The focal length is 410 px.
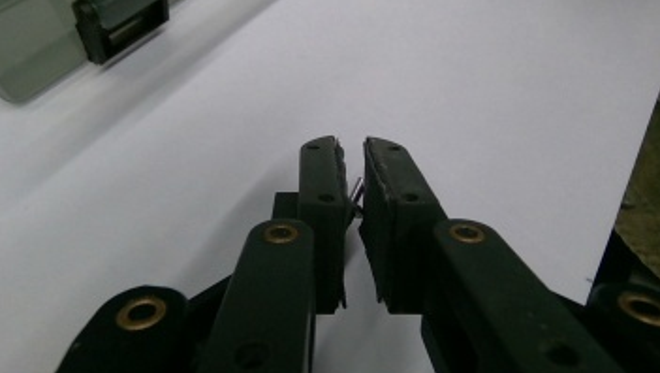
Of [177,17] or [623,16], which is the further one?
[623,16]

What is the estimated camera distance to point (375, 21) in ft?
0.512

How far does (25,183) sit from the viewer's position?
105 millimetres

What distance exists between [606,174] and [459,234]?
110 millimetres

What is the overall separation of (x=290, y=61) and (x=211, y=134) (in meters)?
0.039

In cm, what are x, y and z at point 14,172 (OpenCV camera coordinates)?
(-8.4, -0.4, 10.6)

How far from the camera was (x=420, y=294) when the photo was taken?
0.081 meters

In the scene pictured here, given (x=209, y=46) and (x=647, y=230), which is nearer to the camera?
(x=209, y=46)

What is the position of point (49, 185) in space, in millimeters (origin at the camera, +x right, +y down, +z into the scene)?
(-74, 0, 107)

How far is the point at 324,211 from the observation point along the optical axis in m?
0.077

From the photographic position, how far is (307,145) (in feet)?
0.321

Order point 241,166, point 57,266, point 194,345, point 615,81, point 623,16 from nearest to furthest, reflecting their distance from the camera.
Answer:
point 194,345
point 57,266
point 241,166
point 615,81
point 623,16

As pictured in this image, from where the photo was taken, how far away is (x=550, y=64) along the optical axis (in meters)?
0.167

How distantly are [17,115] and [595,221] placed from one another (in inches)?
7.20

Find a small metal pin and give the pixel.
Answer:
[356,193]

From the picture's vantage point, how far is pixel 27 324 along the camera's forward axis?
9.3 cm

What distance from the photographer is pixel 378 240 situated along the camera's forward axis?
0.087m
